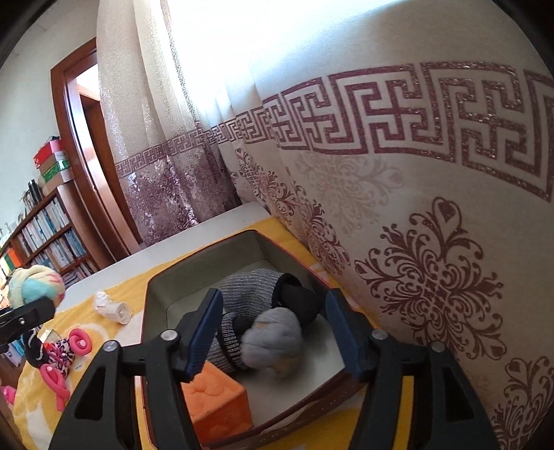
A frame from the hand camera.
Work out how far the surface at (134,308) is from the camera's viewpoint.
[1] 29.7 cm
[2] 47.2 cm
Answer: 1
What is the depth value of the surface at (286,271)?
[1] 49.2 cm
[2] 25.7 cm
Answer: 2
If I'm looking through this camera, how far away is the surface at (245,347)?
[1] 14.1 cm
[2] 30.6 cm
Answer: 1
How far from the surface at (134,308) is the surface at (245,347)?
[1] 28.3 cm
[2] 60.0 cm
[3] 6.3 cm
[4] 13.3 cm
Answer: 1
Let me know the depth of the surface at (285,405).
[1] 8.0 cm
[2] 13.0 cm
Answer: 2
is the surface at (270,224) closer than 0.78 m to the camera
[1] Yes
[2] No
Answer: 1
